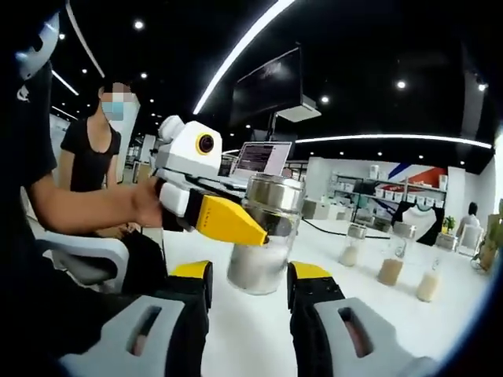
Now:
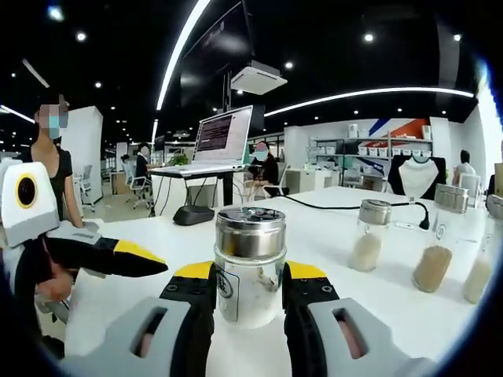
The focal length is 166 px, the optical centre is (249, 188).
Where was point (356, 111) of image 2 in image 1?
[380, 153]
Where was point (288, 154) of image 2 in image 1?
[309, 183]
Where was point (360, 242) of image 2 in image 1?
[346, 249]
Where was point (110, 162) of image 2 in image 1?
[134, 150]
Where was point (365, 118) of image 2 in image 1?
[387, 161]
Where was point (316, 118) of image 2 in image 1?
[341, 153]
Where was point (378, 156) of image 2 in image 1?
[393, 200]
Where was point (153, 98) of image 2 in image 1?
[193, 101]
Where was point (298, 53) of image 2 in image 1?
[335, 89]
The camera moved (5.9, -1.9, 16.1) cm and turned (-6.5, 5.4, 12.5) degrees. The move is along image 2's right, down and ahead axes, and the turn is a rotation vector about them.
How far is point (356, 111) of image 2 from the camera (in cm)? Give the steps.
In image 1: (380, 153)
Lens distortion: too large to triangulate
Depth by eye ≈ 388.4 cm
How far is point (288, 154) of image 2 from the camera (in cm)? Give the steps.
In image 1: (309, 183)
Lens distortion: small
With the camera's turn undone = (309, 183) rotated by (6.5, -5.4, -12.5) degrees = (288, 153)
Shift in y = 153 - 154 = -1 px, too small to triangulate
Depth by eye ≈ 542.1 cm
